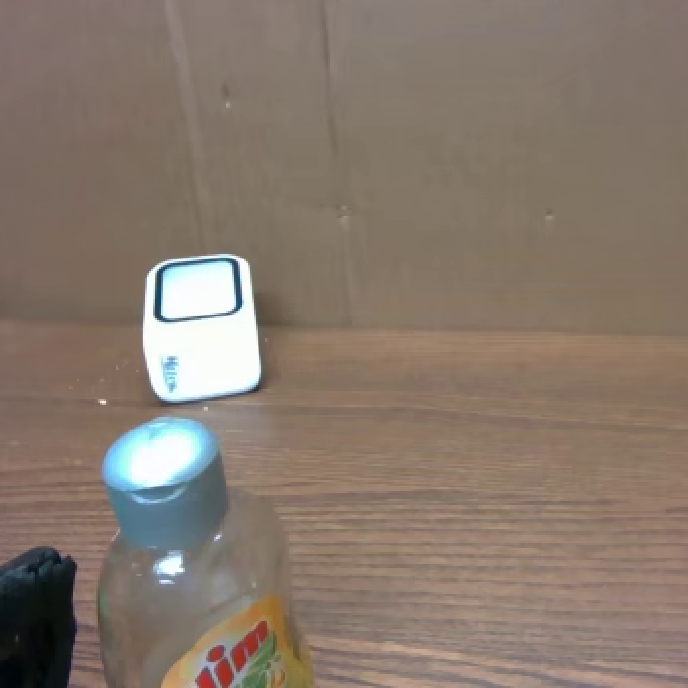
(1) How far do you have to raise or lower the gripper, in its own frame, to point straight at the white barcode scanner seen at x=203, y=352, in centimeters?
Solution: In the tool frame, the vertical correction needed to align with the white barcode scanner seen at x=203, y=352 is 14.2 centimeters down.
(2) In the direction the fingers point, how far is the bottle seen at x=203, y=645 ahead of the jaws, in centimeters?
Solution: The axial distance from the jaws to the bottle seen at x=203, y=645 is 5.6 centimeters.
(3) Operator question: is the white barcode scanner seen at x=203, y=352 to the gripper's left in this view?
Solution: yes
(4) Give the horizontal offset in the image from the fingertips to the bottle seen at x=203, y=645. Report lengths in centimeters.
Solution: The left/right gap between the gripper fingers and the bottle seen at x=203, y=645 measures 5.8 centimeters to the left.
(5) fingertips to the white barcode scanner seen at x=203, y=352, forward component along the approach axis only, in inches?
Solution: The fingertips would draw even with the white barcode scanner seen at x=203, y=352 after a forward move of 15.4 inches.
